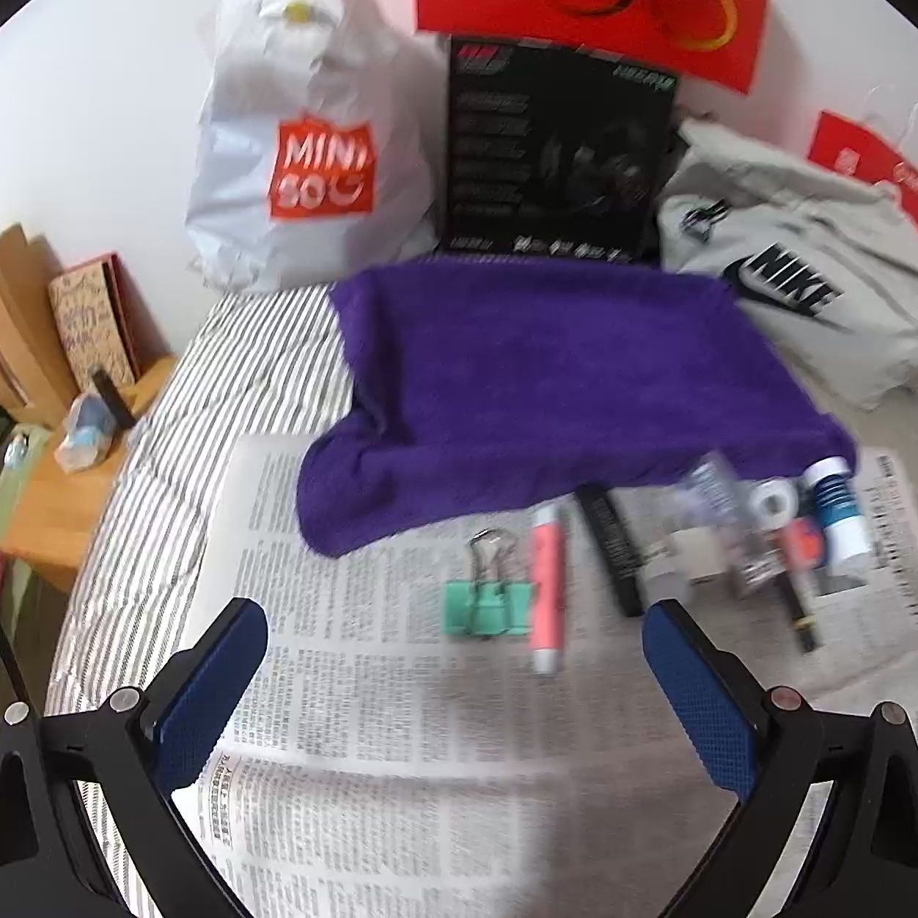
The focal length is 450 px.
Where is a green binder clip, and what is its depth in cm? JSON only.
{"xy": [485, 605], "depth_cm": 21.2}
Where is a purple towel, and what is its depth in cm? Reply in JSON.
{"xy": [506, 386], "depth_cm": 30.1}
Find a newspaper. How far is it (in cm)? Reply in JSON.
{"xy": [396, 767], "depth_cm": 16.2}
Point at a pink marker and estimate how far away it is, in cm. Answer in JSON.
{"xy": [546, 631], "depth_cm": 19.4}
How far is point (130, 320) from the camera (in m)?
0.562
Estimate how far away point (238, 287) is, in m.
0.373
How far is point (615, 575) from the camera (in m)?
0.215
